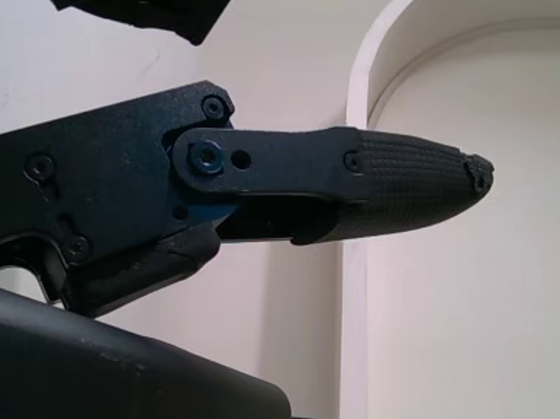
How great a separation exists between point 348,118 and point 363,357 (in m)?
0.391

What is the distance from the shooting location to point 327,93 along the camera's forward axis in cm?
123.4

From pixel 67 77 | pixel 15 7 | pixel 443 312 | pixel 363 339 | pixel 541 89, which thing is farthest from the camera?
pixel 541 89

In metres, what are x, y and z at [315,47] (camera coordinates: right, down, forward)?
(0.077, -0.357, 1.290)

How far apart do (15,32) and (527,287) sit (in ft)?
2.918

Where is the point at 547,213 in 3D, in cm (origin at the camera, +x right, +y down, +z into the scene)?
(48.3, 0.9, 105.8)

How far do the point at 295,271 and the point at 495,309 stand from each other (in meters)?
0.350

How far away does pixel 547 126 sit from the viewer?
115.3 cm

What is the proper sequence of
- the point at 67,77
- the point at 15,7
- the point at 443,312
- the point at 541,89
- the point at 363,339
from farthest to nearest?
1. the point at 541,89
2. the point at 443,312
3. the point at 363,339
4. the point at 67,77
5. the point at 15,7

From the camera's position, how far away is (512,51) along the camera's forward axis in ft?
4.092

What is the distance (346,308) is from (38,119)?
54.7cm

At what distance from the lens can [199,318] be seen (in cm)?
101.4

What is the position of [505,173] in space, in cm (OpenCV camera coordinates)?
(42.3, -6.7, 110.1)

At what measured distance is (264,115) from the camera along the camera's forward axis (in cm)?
121.4

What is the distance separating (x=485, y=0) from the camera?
1191 mm

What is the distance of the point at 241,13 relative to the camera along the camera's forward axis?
4.411ft

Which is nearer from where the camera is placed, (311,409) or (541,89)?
(311,409)

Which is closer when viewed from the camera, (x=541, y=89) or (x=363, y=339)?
(x=363, y=339)

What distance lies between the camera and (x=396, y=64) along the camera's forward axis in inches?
46.58

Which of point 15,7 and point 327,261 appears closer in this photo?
point 15,7

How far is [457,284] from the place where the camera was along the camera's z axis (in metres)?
0.994

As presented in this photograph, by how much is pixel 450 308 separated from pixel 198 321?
43.9cm

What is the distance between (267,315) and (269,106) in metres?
0.456
